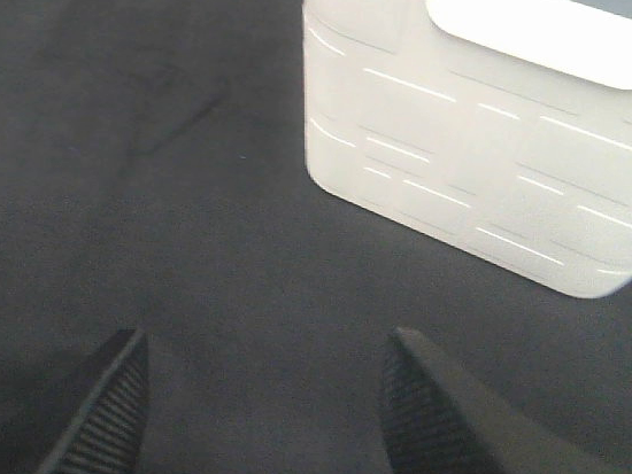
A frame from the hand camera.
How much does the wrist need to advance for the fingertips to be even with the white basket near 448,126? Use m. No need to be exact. Something like 0.18 m.
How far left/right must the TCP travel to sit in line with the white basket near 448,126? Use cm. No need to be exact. For the white basket near 448,126: 9 cm right.
